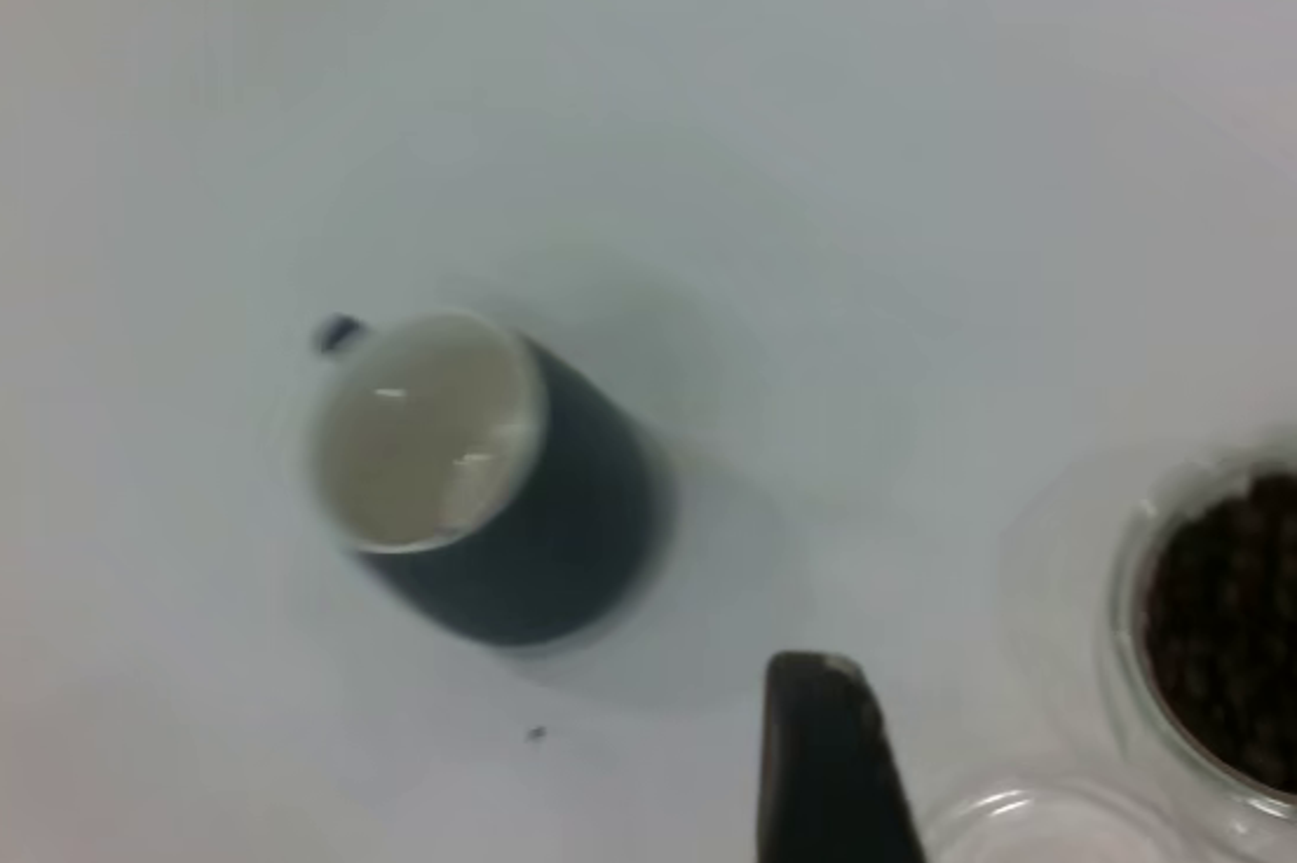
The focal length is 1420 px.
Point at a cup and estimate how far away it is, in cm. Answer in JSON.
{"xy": [481, 477], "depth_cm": 39.3}
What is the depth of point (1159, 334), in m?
0.414
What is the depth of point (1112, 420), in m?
0.411
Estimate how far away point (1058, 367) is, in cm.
42.3
